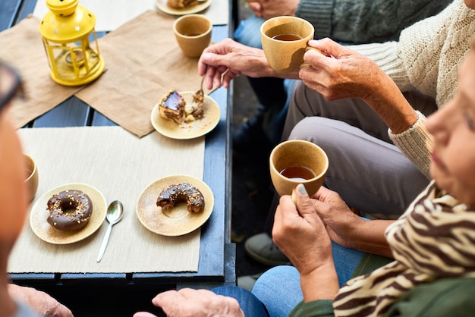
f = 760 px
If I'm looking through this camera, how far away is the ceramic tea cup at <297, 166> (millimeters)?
1323 millimeters
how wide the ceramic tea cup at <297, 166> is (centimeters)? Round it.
10 centimeters
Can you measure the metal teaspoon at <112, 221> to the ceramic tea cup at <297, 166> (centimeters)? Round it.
35 centimeters
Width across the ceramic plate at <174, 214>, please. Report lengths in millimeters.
139 millimeters
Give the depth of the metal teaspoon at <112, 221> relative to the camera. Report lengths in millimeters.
1362 millimeters
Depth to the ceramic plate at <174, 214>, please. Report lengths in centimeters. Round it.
138 centimeters
